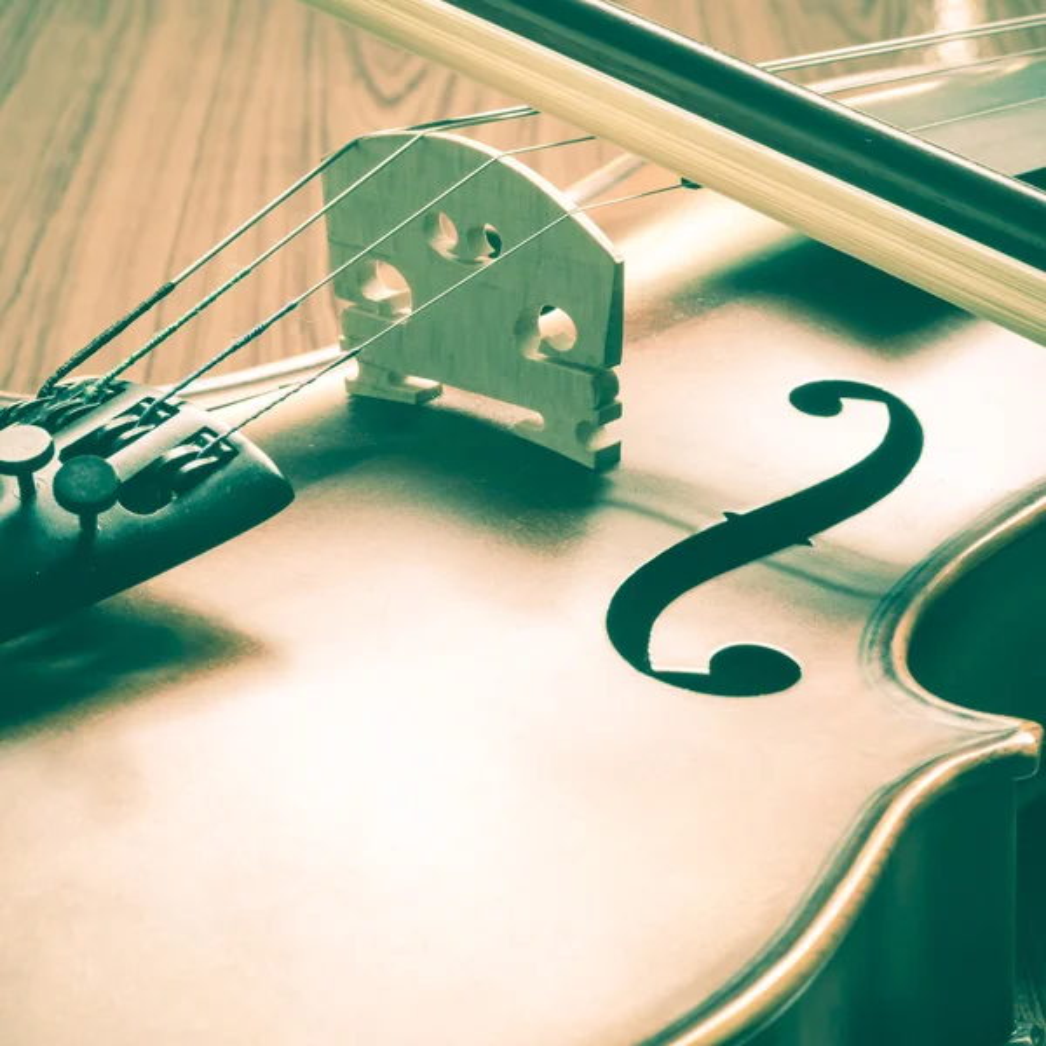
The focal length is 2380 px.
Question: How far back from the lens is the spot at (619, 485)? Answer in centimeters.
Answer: 27.6 centimeters

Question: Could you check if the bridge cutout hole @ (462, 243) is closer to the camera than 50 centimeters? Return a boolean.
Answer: true

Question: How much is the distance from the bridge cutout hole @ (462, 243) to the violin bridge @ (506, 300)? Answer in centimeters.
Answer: 1.0 centimeters

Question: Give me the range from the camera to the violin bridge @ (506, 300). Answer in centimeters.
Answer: 28.4 centimeters

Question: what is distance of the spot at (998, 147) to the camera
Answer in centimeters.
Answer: 35.6 centimeters

